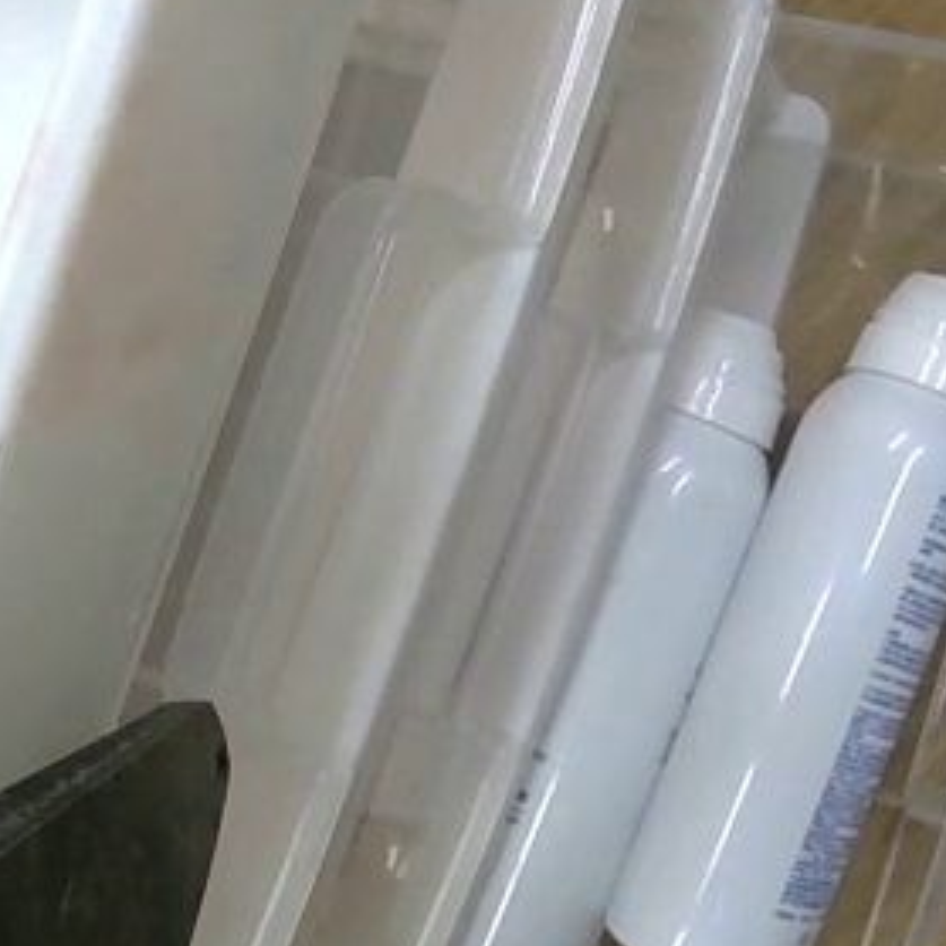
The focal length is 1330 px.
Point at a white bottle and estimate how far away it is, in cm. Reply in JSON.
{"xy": [886, 493], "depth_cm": 26.6}
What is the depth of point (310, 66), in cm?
13.3
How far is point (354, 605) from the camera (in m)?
0.197
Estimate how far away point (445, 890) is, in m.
0.260
